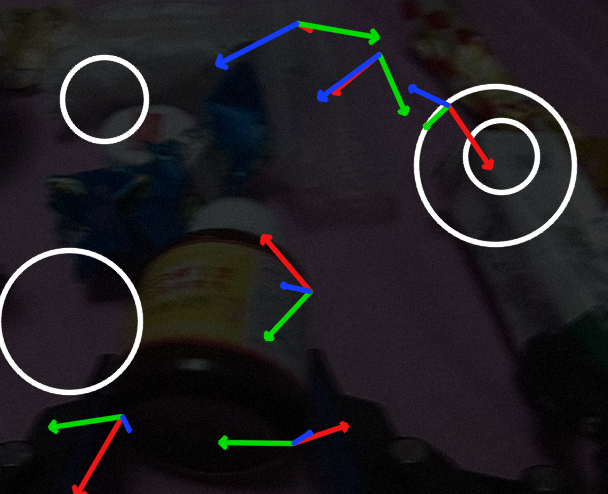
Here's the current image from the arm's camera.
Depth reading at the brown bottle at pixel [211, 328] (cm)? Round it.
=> about 9 centimetres
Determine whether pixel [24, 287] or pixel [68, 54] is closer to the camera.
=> pixel [24, 287]
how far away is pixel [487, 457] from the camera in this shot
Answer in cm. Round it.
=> about 13 centimetres
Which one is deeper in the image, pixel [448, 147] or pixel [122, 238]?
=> pixel [448, 147]
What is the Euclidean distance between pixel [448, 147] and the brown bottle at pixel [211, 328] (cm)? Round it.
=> about 16 centimetres
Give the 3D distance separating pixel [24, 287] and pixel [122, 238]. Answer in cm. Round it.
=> about 4 centimetres
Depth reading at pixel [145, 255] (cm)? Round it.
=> about 13 centimetres
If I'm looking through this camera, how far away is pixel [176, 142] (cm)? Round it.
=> about 14 centimetres
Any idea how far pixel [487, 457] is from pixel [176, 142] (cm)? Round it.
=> about 13 centimetres
